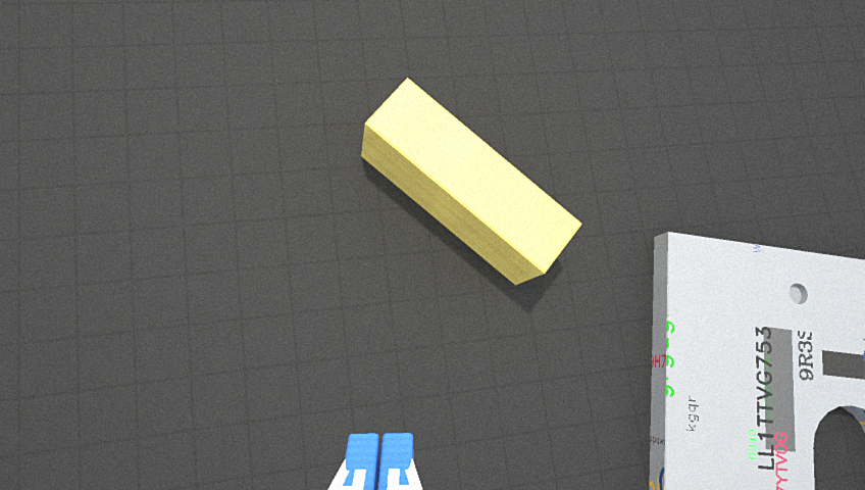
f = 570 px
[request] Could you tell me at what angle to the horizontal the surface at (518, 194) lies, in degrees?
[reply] 0°
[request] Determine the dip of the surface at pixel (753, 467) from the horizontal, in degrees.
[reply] 0°
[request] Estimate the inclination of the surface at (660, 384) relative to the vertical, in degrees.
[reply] 0°
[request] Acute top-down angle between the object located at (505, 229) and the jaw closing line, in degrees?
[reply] 40°
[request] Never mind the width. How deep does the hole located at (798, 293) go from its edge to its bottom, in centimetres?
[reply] 0.4 cm
